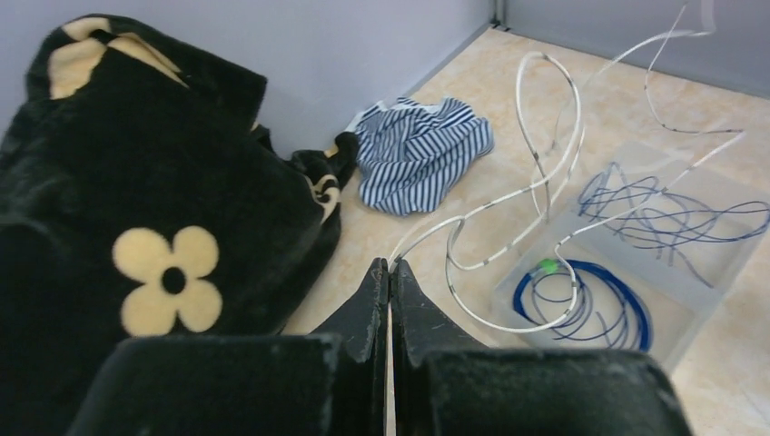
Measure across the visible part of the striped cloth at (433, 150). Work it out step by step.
Real size ≈ 20.9 cm
Edges: (359, 164), (493, 140)
Size in pixels = √((493 - 359)² + (164 - 140)²) = 136 px
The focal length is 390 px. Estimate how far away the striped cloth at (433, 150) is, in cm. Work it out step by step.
Distance = focal length × real size / size in pixels = 390 × 20.9 / 136 = 59.9 cm
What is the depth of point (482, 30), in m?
0.834
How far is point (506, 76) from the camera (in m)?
0.715
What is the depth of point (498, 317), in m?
0.466
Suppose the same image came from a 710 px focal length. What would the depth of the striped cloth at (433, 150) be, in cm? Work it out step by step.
Distance = focal length × real size / size in pixels = 710 × 20.9 / 136 = 109.1 cm
